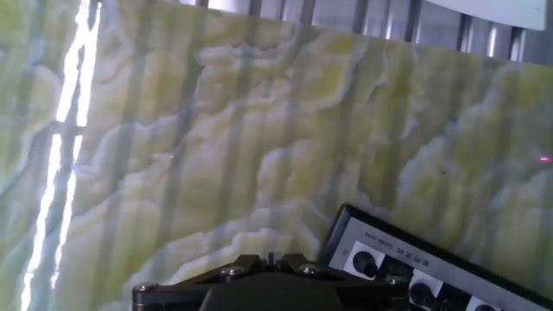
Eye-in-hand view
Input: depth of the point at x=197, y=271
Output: Around 28.9 cm.
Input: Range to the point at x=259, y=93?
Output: Around 29.3 cm.
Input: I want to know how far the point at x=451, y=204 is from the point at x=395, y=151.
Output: Around 5.7 cm.
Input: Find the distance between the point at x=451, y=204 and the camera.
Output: Around 29.1 cm.
